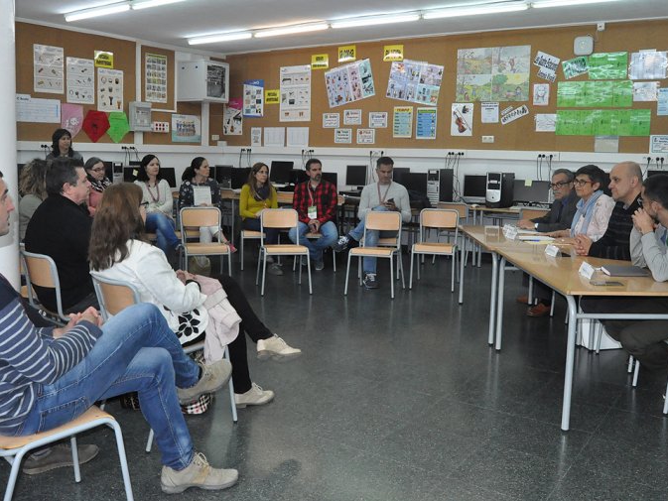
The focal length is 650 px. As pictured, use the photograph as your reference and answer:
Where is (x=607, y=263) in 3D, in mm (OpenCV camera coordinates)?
(1560, 74, 3712)

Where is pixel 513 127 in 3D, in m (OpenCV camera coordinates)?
(2.25, -1.54, 8.17)

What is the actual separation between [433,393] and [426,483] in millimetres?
1040

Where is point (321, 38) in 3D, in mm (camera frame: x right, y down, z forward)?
(-178, -2940, 9048)

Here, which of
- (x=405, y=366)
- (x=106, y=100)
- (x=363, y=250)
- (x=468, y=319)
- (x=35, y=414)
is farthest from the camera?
(x=106, y=100)

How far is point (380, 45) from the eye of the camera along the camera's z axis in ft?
29.7

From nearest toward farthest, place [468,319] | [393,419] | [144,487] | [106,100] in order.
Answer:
1. [144,487]
2. [393,419]
3. [468,319]
4. [106,100]

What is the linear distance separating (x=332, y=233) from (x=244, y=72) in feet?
15.3

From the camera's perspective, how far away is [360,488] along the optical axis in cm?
246

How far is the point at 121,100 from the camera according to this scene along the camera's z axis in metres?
9.44

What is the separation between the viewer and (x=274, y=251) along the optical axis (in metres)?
6.09

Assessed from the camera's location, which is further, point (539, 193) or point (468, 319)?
point (539, 193)

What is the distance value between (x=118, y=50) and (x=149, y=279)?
763cm

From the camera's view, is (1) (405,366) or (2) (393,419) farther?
(1) (405,366)

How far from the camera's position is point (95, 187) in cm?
569

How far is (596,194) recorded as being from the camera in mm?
4753

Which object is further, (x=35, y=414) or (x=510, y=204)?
(x=510, y=204)

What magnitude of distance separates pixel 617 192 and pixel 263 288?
123 inches

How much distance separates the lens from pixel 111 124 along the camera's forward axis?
9319mm

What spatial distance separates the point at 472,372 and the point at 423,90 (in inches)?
223

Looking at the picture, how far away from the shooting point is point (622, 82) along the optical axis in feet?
24.4

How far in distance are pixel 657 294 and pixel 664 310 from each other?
0.60m

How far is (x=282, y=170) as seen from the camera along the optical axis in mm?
9857
